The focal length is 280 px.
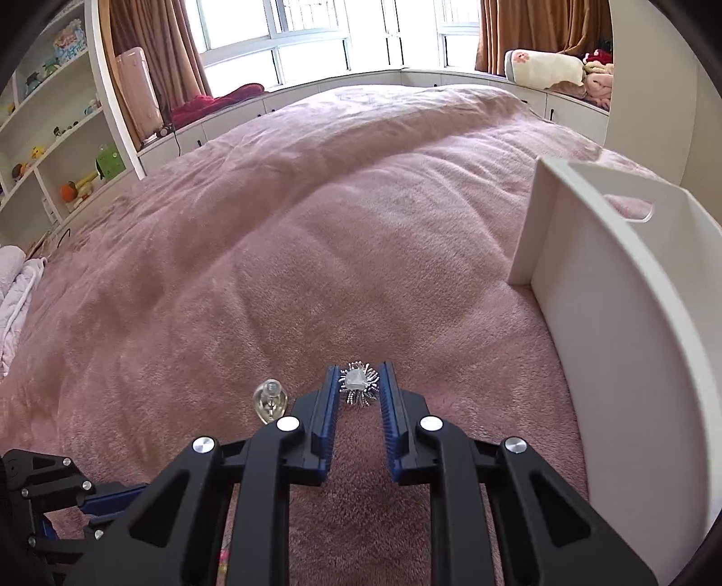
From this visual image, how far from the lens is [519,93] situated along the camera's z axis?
1003mm

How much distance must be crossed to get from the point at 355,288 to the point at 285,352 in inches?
2.26

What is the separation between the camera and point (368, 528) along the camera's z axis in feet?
0.32

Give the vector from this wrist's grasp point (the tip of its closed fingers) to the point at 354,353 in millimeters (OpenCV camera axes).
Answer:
(-5, -7, 22)

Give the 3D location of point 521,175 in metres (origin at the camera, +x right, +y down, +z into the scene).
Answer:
(0.180, -0.139, 0.249)

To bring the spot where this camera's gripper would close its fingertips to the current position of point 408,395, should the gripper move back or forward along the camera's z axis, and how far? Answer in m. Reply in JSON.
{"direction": "back", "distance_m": 0.030}

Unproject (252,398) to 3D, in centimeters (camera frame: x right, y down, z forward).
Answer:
(-6.1, 5.6, 14.1)

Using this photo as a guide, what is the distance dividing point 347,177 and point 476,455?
0.27m

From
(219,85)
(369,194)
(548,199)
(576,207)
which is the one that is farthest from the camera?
(219,85)

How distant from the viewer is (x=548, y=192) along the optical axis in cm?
11.5

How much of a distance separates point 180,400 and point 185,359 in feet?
0.10

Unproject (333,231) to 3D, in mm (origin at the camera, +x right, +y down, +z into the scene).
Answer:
(-21, -52, 203)

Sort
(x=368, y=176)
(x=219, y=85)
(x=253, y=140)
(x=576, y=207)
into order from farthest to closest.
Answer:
(x=219, y=85), (x=253, y=140), (x=368, y=176), (x=576, y=207)

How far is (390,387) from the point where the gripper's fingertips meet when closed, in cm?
2.9

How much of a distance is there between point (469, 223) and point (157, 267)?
278mm

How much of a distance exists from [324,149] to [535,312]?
0.894 ft

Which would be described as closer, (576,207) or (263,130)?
(576,207)

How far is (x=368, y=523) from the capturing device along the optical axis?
0.10 metres

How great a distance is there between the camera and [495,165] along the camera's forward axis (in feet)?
0.84

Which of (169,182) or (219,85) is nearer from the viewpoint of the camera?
(169,182)

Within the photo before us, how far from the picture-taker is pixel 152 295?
0.19 metres

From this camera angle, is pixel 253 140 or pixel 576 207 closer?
pixel 576 207

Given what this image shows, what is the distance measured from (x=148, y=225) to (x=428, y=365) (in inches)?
13.16

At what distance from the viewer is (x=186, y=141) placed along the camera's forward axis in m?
0.99

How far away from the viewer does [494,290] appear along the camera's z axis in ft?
0.57

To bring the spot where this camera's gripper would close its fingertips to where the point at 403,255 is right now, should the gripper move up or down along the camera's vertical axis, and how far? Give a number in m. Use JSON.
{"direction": "up", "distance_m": 0.066}

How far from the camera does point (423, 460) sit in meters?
0.07
